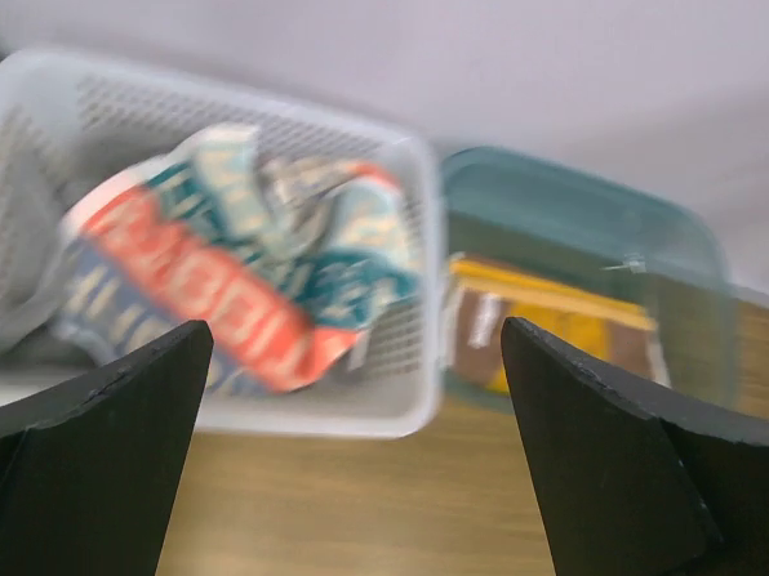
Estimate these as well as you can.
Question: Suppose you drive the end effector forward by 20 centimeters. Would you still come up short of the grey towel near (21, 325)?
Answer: No

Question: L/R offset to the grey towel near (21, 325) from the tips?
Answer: 24.4 centimeters to the left

